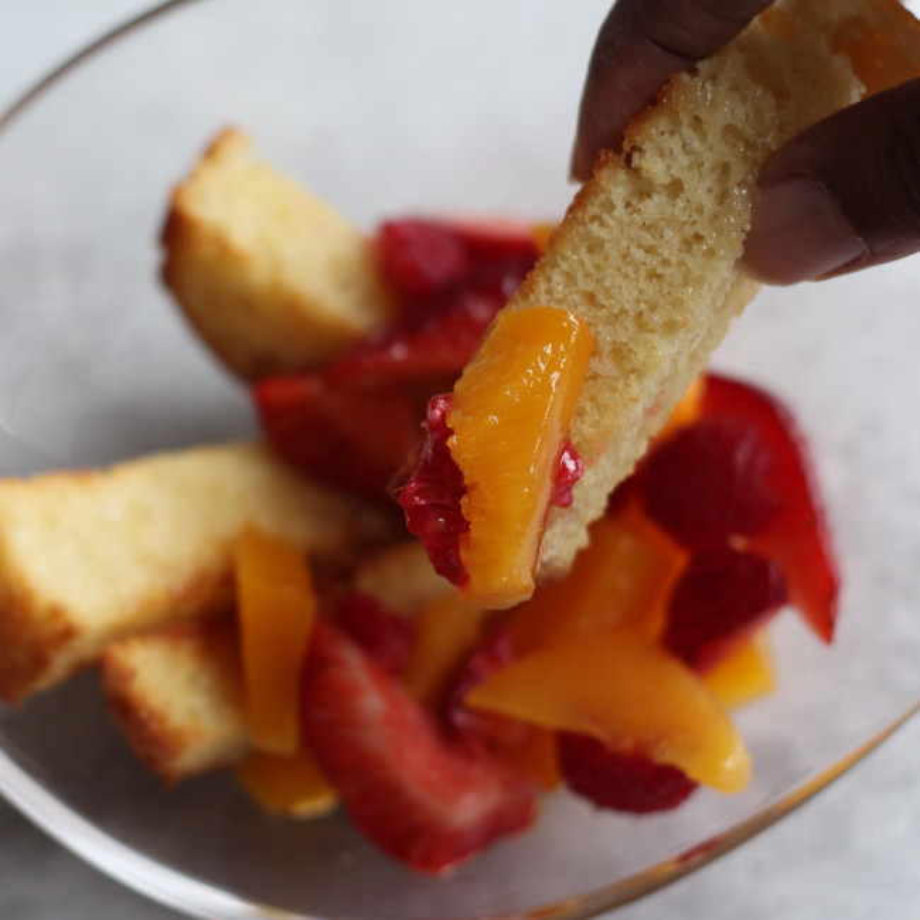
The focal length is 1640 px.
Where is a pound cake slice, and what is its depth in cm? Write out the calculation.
Position in the image: (207, 671)
Edges: (122, 728), (425, 564)
Apparent size = √((425 - 122)² + (728 - 564)²) = 345 px
True size ≈ 5.2 cm
Distance from the camera = focal length × true size / apparent size = 1640 × 5.2 / 345 = 24.7 cm
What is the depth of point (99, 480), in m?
0.262
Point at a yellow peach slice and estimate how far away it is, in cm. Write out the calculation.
Position in the image: (513, 443)
Edges: (487, 607), (538, 307)
Apparent size = √((538 - 487)² + (607 - 307)²) = 304 px
True size ≈ 3.5 cm
Distance from the camera = focal length × true size / apparent size = 1640 × 3.5 / 304 = 18.9 cm
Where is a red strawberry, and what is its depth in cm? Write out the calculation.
Position in the image: (797, 506)
Edges: (738, 381), (831, 636)
Apparent size = √((831 - 738)² + (636 - 381)²) = 271 px
True size ≈ 4.2 cm
Distance from the camera = focal length × true size / apparent size = 1640 × 4.2 / 271 = 25.4 cm
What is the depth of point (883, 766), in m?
0.272
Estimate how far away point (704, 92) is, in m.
0.199
